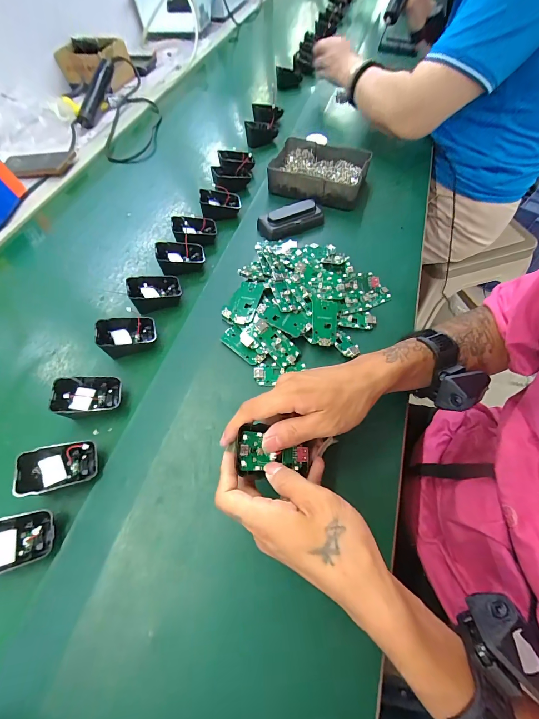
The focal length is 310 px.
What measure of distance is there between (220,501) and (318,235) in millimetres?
437

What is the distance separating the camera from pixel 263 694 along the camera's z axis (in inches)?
9.38

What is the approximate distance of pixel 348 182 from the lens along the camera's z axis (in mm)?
538

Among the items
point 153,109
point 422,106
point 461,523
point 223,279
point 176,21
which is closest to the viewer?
point 461,523

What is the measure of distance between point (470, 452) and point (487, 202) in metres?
0.589

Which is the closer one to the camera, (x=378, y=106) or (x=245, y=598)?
(x=245, y=598)

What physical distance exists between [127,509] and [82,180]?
2.315 ft

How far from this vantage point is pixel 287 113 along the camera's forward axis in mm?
728

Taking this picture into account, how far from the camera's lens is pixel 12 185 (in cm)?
58.0

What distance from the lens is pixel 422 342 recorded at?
1.068 ft

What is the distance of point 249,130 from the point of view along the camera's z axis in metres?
0.661

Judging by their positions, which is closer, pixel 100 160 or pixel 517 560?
pixel 517 560

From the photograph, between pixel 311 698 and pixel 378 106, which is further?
pixel 378 106

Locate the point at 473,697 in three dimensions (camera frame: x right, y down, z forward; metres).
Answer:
(0.126, 0.209, 0.193)

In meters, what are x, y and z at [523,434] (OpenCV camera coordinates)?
(0.292, 0.086, 0.360)

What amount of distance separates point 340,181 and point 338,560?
561 mm

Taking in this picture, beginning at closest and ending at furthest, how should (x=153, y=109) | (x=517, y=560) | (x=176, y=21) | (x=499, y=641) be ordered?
(x=499, y=641)
(x=517, y=560)
(x=153, y=109)
(x=176, y=21)

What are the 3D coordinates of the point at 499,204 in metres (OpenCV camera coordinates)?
(0.520, -0.350, 0.707)

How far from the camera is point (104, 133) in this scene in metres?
0.770

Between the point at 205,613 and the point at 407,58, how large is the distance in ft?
4.479

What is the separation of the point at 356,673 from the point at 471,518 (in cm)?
22.0

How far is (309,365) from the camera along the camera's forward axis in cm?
38.3

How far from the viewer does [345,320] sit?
412 mm
